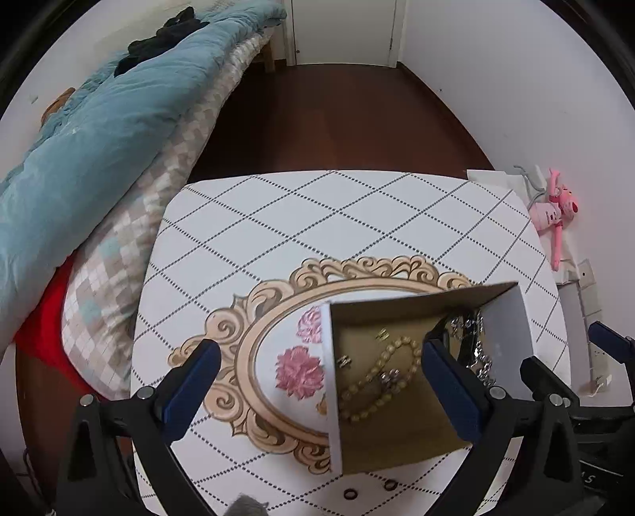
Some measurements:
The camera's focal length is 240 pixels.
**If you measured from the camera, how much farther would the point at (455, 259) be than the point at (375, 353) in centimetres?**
4.0 centimeters

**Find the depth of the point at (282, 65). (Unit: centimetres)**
145.4 centimeters

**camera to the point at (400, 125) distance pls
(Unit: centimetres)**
105.9 centimeters

